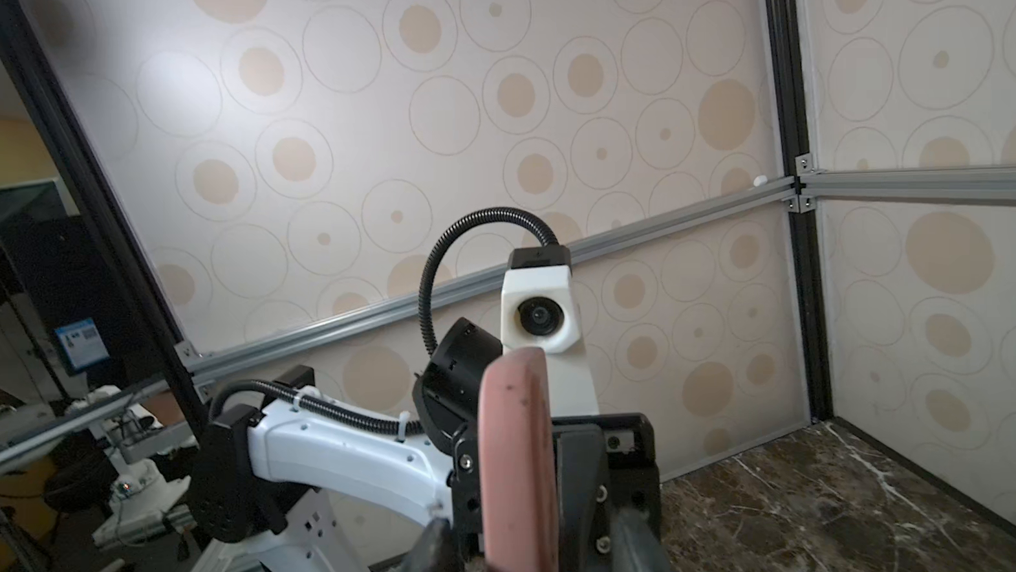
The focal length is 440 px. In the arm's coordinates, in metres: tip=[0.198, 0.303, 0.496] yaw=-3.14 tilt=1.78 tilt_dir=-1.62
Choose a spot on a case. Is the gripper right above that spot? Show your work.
Case: pixel (519, 473)
Where the gripper would land: (530, 535)
Gap right in the image ≈ 0.002 m
Gap up in the image ≈ 0.000 m
Image right, in the arm's axes = (cos(yaw), sin(yaw)) = (cos(-3.14), sin(-3.14)) = (-1.000, -0.002)
Image up, in the arm's axes = (-sin(yaw), cos(yaw)) = (0.002, -1.000)
Move = gap right × image right + gap up × image up = 0.002 × (-1.000, -0.002) + 0.000 × (0.002, -1.000) = (-0.002, 0.000) m
Target = tip + move = (0.198, 0.303) + (-0.002, 0.000) = (0.196, 0.303) m
Length of the move = √((-0.002)² + 0.000²) = 0.002 m
Lined up (within 0.02 m)? 0.002 < 0.02, so yes
